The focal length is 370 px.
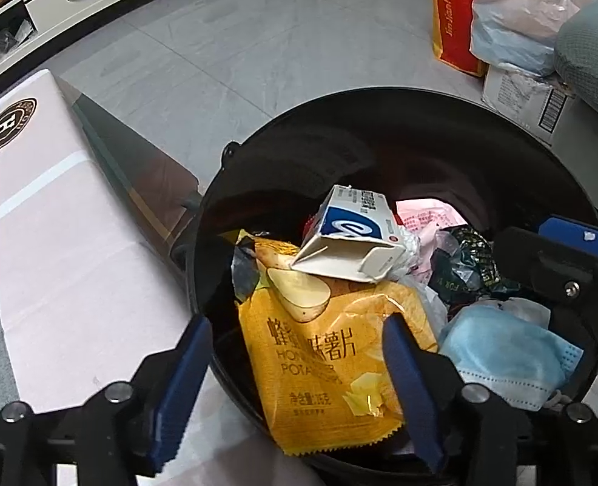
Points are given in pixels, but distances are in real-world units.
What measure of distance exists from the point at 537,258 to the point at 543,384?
57mm

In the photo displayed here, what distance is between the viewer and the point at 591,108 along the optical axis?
419mm

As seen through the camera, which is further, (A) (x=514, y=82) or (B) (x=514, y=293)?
(A) (x=514, y=82)

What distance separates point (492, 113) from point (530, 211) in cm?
7.3

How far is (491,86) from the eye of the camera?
30.34 inches

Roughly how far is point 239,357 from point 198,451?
4.4cm

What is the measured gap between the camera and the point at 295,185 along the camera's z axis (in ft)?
0.81

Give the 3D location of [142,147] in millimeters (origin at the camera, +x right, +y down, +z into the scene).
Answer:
(-225, -136, 492)

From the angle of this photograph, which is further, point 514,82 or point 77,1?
point 77,1

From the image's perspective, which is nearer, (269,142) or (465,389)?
(465,389)

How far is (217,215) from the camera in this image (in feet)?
0.61

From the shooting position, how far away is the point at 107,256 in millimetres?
184

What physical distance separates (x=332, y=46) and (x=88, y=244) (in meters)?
1.05

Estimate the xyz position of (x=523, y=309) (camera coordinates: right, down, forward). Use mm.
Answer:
(137, 42, 197)

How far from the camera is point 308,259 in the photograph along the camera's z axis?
172 millimetres

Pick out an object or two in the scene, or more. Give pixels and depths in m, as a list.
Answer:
- dark green wrapper (468,256): 0.238 m
- red shopping bag (456,8): 0.764 m
- white TV cabinet (68,2): 1.124 m
- round black trash bin (371,111): 0.234 m
- blue face mask (504,354): 0.140 m
- yellow chip bag (335,354): 0.174 m

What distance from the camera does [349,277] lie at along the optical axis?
16.7 cm

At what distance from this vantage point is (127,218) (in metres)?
0.20
